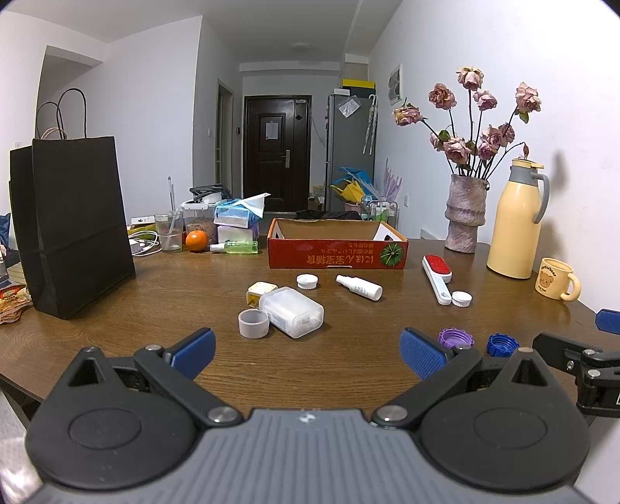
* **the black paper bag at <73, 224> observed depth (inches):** 16.0
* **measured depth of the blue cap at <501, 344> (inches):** 14.0
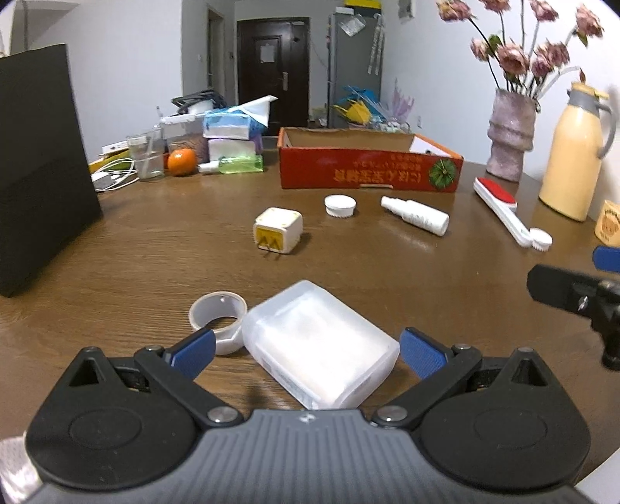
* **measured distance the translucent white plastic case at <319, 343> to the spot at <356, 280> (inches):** 4.9
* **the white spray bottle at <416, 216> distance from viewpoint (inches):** 13.9
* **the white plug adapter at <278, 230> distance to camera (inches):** 11.5
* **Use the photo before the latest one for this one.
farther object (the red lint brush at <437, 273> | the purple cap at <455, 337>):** red lint brush
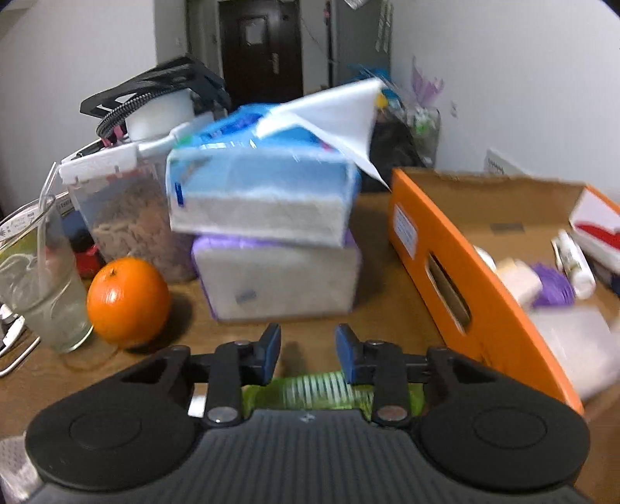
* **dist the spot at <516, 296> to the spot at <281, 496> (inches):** 7.0
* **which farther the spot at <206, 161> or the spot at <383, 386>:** spot at <206, 161>
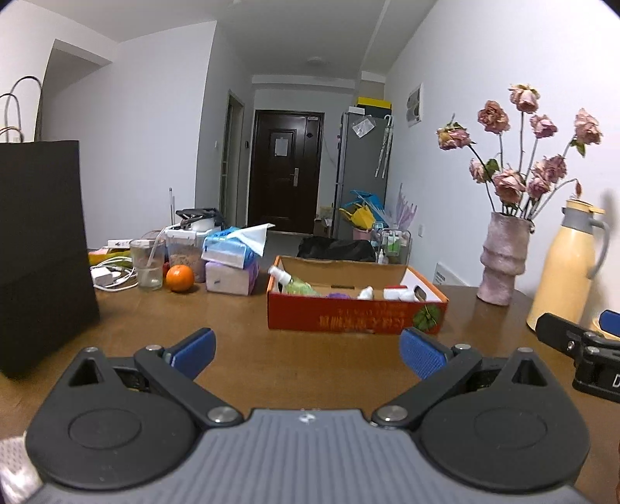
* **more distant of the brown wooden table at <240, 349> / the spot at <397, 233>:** spot at <397, 233>
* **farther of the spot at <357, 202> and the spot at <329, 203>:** spot at <329, 203>
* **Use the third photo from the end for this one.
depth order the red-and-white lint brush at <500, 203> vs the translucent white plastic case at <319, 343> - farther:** red-and-white lint brush
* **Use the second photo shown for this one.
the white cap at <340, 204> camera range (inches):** 14.9
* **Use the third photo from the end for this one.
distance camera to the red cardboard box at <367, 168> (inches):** 17.8
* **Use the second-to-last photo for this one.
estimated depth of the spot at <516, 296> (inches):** 5.9
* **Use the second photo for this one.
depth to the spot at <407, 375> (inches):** 7.2
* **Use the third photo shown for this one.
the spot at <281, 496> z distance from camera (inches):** 1.4
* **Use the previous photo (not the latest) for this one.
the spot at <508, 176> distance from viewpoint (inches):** 9.6
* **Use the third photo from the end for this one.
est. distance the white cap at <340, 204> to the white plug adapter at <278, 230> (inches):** 4.8
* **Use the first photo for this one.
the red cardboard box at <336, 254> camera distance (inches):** 25.8
